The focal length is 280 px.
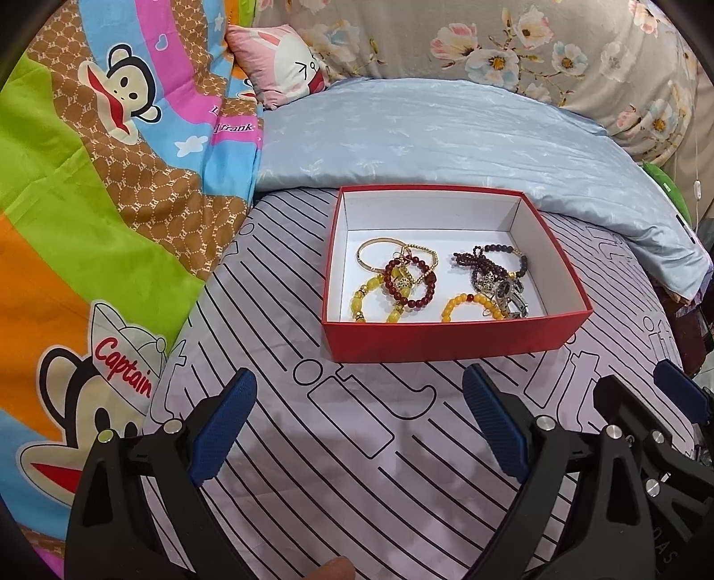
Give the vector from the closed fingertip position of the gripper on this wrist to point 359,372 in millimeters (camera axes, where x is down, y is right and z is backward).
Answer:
(35, 2, -95)

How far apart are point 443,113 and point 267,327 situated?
2.157 ft

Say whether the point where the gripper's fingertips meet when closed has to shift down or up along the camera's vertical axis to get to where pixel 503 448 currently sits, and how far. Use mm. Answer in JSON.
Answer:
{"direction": "down", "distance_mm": 18}

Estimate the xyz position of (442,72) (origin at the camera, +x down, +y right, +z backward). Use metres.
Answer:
(-0.842, 0.331, -0.775)

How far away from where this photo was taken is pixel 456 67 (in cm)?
74.3

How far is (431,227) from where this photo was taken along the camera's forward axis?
33.2cm

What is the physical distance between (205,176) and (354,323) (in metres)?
0.38

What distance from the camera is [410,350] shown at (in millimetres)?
208

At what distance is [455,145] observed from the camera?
1.425 feet

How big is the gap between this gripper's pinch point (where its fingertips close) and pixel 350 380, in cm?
10.0

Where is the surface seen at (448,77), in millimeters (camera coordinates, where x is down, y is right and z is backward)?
(-829, 357, -790)

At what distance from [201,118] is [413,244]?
18.49 inches

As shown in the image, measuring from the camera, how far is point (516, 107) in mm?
680

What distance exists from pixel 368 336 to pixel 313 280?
122 millimetres

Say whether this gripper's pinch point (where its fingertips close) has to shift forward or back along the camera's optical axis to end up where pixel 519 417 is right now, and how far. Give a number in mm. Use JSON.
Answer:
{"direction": "back", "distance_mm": 59}

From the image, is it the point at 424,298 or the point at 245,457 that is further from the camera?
the point at 424,298

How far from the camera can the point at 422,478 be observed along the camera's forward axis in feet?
0.55

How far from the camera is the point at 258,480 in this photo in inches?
6.61

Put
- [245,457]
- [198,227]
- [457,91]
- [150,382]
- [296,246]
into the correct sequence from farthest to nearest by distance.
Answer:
[457,91] > [198,227] > [296,246] > [150,382] > [245,457]

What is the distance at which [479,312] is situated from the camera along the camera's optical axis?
0.25 metres

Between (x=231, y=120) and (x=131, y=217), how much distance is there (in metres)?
0.36

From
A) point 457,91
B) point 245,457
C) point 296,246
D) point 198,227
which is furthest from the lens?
point 457,91

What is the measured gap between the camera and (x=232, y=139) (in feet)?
1.40

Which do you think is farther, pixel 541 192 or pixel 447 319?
pixel 541 192

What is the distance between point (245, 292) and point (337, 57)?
3.398 feet

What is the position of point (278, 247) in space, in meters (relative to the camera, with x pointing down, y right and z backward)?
(-0.052, -0.098, -0.329)

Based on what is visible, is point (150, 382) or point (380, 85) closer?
point (150, 382)
